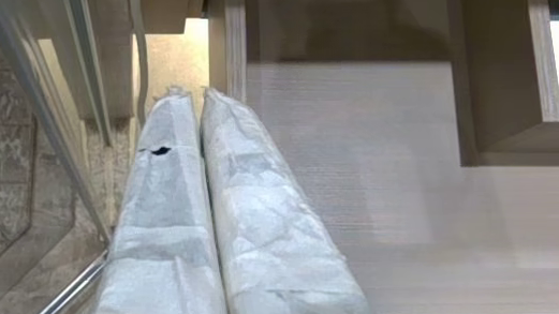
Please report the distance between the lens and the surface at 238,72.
~57.6 centimetres.

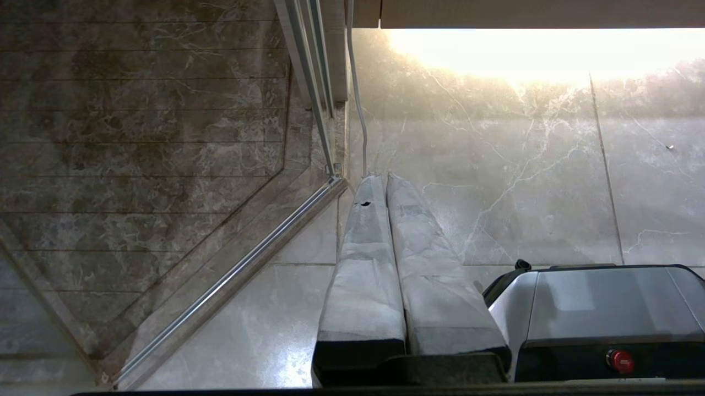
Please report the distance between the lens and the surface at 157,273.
~67.1 centimetres.

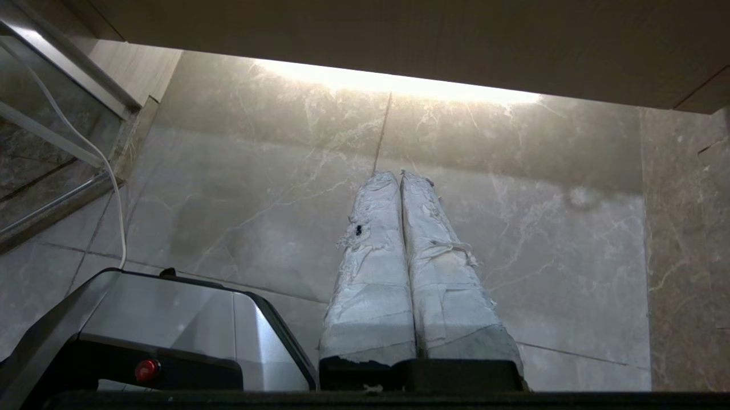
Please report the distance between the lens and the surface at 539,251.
~70.8 centimetres.

